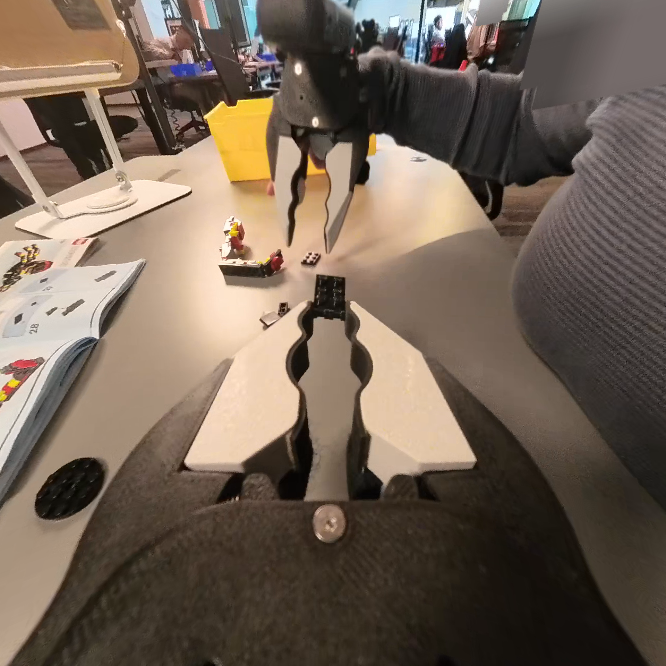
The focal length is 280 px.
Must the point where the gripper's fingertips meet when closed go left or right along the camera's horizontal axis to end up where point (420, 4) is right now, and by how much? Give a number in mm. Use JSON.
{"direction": "right", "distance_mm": 1376}

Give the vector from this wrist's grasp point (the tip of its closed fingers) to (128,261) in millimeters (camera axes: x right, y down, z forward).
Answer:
(-251, -73, 190)

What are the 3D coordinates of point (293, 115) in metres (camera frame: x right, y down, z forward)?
(-0.036, -0.199, 0.257)

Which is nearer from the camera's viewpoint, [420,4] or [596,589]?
[596,589]

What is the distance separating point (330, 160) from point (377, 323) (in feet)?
0.732

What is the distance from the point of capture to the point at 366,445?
7.2cm

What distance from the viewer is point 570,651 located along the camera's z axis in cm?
3.8

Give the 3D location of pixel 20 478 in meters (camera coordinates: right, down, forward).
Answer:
(-0.185, 0.086, 0.165)

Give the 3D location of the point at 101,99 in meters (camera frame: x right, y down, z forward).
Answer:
(-1.891, -1.908, 2.286)

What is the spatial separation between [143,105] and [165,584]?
364.5cm

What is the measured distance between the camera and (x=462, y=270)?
303mm

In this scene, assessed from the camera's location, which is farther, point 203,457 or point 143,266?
point 143,266

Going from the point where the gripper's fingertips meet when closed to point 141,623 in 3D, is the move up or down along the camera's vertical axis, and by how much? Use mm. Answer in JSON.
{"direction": "down", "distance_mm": 56}

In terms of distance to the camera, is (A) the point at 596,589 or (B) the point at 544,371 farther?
(B) the point at 544,371

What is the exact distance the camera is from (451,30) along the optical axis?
406.7 cm

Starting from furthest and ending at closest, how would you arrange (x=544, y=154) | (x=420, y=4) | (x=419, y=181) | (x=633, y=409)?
(x=420, y=4)
(x=419, y=181)
(x=544, y=154)
(x=633, y=409)

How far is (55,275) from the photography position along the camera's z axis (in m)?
0.311

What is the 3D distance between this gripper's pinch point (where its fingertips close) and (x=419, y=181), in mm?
466

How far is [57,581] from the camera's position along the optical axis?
5.18 inches

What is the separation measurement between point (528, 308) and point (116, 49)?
2.202 ft

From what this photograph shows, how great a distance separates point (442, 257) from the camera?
323 millimetres

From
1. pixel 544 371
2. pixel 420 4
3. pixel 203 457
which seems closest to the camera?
pixel 203 457

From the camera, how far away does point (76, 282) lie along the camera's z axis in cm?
29.8

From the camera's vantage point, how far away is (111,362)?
0.228 meters

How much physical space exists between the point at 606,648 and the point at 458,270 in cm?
30.2

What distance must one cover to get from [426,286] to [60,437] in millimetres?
314

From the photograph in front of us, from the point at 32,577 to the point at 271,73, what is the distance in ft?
18.166
